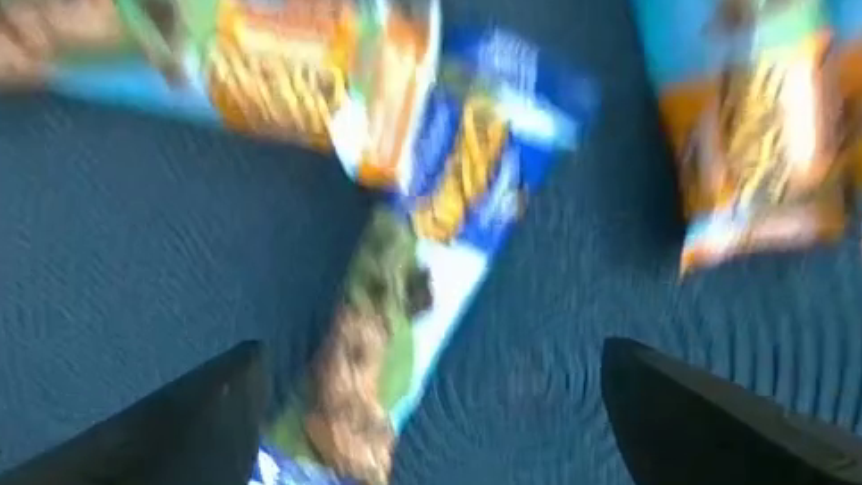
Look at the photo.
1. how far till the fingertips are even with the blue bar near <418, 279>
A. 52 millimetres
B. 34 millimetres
B.
